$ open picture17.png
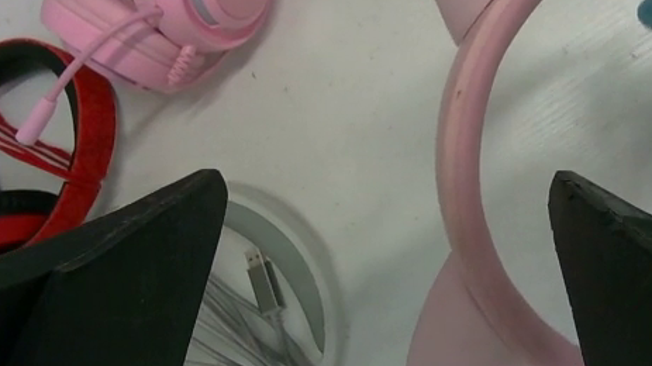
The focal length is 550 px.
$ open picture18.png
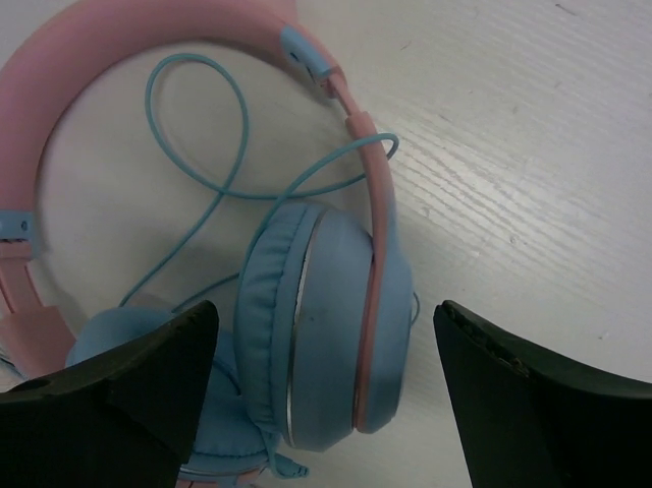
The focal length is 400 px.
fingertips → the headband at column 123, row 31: 142 millimeters
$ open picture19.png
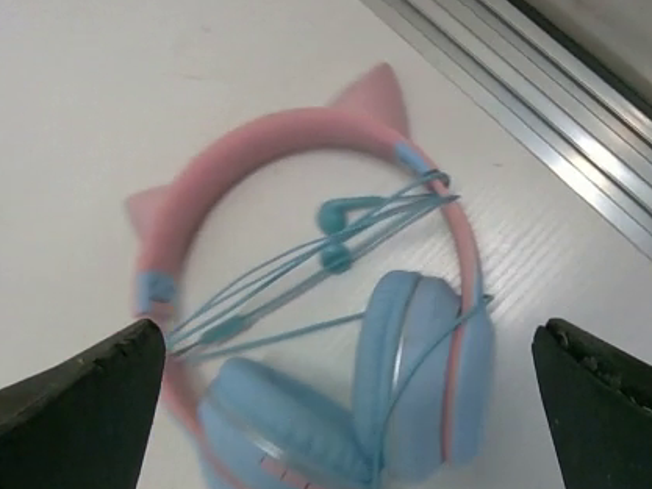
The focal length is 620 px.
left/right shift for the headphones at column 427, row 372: right 30 millimeters
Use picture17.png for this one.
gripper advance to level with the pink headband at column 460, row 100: 22 millimeters
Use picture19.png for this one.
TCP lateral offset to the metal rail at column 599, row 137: right 127 millimeters
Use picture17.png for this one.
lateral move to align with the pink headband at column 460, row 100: right 22 millimeters
